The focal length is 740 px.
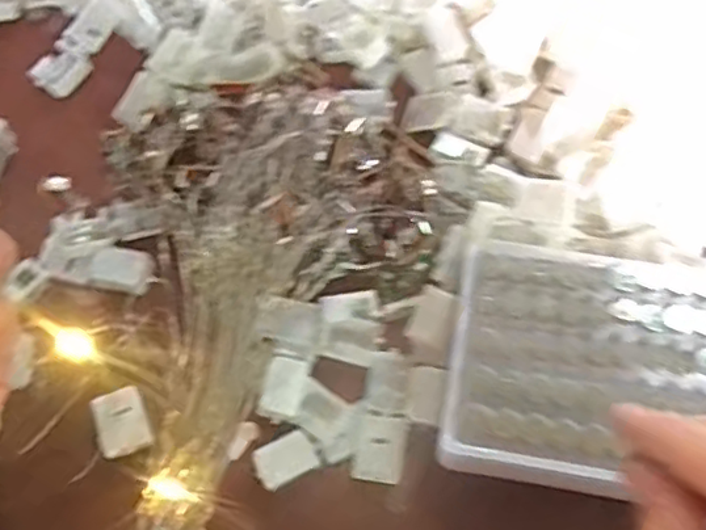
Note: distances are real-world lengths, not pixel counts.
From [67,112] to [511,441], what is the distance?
0.28 metres

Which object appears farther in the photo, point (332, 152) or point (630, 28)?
point (630, 28)

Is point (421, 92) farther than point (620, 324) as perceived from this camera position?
Yes

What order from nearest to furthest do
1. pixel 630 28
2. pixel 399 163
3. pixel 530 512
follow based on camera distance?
1. pixel 530 512
2. pixel 399 163
3. pixel 630 28

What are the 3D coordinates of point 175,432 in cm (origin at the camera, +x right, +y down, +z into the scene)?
(-7.0, 6.6, 29.0)

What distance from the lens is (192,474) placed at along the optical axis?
0.924ft

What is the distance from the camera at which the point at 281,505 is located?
0.31 metres

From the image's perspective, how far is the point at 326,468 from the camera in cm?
31.9

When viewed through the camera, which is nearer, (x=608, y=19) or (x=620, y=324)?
(x=620, y=324)

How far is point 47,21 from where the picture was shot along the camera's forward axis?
40.1cm

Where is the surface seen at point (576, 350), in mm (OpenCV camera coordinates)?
(93, 36, 307)

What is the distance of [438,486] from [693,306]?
0.13 metres

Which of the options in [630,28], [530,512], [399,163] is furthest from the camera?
[630,28]

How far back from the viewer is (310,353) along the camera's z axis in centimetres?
33.3

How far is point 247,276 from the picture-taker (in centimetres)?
30.8

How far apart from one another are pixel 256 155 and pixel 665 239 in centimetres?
18.7

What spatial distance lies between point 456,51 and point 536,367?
0.17 m

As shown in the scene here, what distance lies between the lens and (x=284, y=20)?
386 millimetres

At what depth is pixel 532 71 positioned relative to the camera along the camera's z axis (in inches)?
14.42

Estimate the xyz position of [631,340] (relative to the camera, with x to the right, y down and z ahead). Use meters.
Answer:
(0.116, 0.031, 0.307)

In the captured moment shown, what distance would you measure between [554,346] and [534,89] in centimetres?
13.7

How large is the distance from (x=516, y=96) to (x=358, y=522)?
0.707ft

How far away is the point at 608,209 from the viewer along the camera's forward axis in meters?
0.34
